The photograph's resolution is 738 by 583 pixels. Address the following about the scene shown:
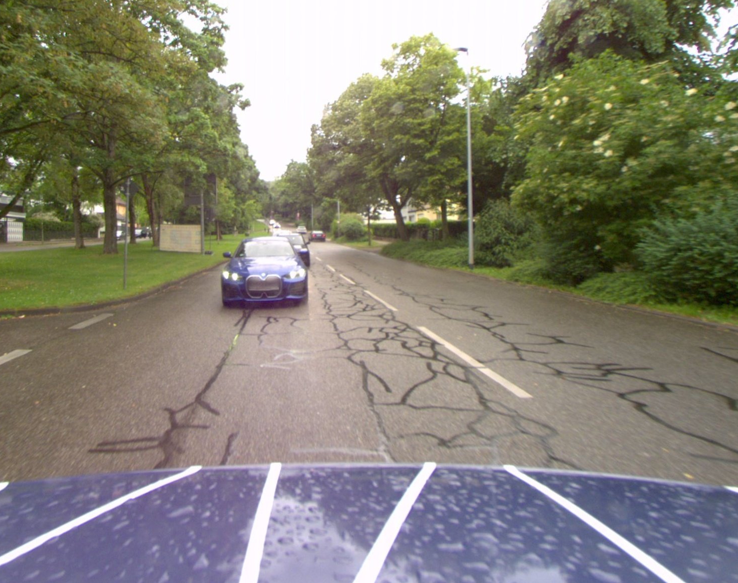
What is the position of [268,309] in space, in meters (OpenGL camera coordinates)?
(-2.04, -0.36, -9.17)

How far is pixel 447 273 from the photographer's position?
18.5 meters

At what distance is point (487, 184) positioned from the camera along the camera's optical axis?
26.4 meters

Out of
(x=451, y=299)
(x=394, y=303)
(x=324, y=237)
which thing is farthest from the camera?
(x=324, y=237)

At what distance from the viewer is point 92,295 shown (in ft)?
34.9

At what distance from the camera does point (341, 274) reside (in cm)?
1689

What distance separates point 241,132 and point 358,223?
773 inches

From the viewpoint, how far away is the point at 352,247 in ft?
124

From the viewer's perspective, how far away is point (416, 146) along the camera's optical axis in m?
20.6

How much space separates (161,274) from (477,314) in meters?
11.9

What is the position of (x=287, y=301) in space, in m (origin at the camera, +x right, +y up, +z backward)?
(-1.64, -0.19, -9.06)

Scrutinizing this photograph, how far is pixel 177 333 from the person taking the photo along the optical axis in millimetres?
7473

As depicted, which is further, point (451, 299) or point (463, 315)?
point (451, 299)

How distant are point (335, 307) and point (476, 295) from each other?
13.2ft

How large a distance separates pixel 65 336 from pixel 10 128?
7777 millimetres

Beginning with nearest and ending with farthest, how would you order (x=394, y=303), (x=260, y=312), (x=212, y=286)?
1. (x=260, y=312)
2. (x=394, y=303)
3. (x=212, y=286)

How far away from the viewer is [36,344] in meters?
6.42

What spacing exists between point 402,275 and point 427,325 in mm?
8646

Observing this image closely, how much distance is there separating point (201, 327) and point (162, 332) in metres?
0.68

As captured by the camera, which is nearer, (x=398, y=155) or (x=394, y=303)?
(x=394, y=303)

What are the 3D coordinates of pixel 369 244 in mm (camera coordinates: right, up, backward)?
(-36, 4202, -41313)

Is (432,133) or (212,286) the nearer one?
(212,286)

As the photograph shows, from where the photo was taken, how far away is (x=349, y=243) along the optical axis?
143ft
